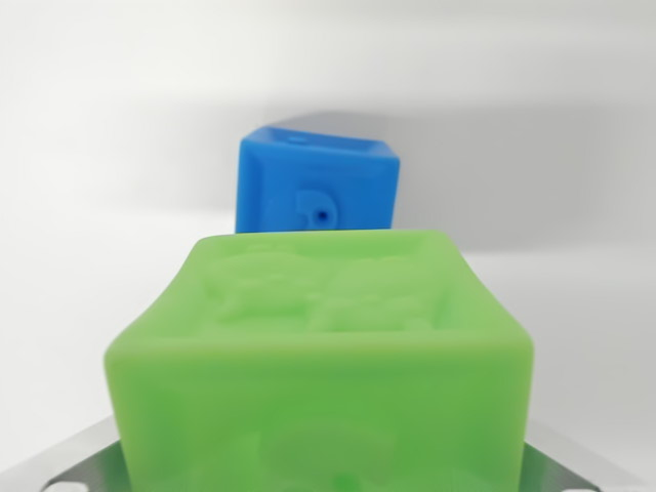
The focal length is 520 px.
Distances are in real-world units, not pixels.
How far is the point at [35, 60] away from the point at [88, 399]?
Roughly 6 inches.
Check: the point at [357, 126] nearer than 4 inches to camera?
no
How far from the point at [515, 219] is the point at [510, 279]?
~1 inch
What depth would a depth sensor at the camera report for the point at [515, 219]?
I'd estimate 9 inches.
What's the camera depth reading for the point at [35, 60]?
Close to 8 inches.
Which object lies further away from the lens, the point at [554, 25] or the point at [88, 399]?
My answer is the point at [88, 399].
